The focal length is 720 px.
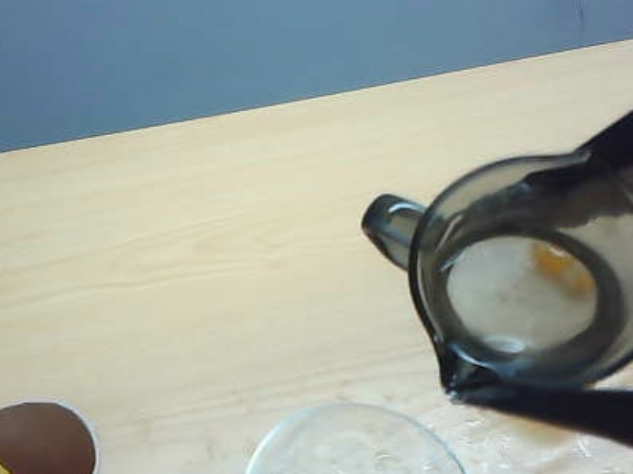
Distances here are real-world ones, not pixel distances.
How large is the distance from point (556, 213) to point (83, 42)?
1.096 metres

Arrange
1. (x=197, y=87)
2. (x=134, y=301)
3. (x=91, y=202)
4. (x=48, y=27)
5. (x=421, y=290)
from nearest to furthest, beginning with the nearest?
1. (x=421, y=290)
2. (x=134, y=301)
3. (x=91, y=202)
4. (x=48, y=27)
5. (x=197, y=87)

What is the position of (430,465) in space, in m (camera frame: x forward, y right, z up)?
(0.433, 0.069, -0.138)

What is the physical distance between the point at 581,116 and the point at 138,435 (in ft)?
1.798

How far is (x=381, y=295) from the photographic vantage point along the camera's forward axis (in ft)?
1.784

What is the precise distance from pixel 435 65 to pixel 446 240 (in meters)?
1.240

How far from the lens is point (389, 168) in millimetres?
673

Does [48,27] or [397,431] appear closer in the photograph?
[397,431]

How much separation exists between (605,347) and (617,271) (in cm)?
1.9

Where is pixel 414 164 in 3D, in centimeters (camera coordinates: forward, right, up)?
(68.2, 9.1, 6.7)

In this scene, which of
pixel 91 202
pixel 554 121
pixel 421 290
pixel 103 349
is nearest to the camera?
pixel 421 290

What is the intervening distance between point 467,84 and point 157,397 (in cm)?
50.5

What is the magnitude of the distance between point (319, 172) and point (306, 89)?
697 millimetres

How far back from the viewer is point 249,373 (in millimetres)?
480

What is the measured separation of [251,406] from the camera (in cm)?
45.9

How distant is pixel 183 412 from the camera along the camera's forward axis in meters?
0.453

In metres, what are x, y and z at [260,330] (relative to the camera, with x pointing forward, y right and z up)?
(0.511, -0.040, -0.067)

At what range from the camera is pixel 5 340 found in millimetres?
493

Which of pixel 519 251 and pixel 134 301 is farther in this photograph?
pixel 134 301

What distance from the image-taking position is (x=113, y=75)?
1203mm

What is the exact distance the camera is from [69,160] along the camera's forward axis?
0.665 meters

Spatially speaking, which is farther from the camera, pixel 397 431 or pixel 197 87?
pixel 197 87

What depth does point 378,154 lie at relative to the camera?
691 mm
